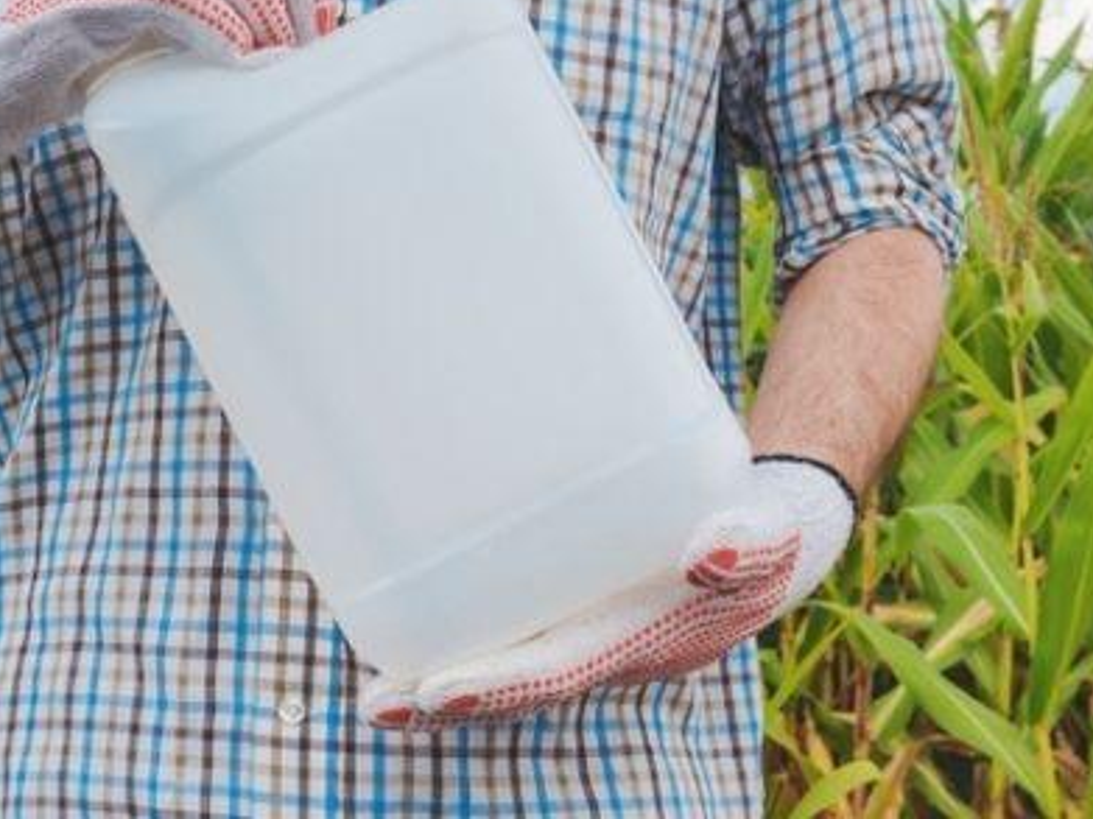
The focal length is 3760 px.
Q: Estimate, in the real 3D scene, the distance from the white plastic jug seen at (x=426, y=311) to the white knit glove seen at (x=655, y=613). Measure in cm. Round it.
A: 17 centimetres.
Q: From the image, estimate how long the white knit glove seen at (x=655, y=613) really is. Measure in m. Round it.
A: 0.22 metres.
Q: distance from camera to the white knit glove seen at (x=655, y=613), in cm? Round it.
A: 154 centimetres.
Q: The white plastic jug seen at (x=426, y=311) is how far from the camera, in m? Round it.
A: 1.49 metres.
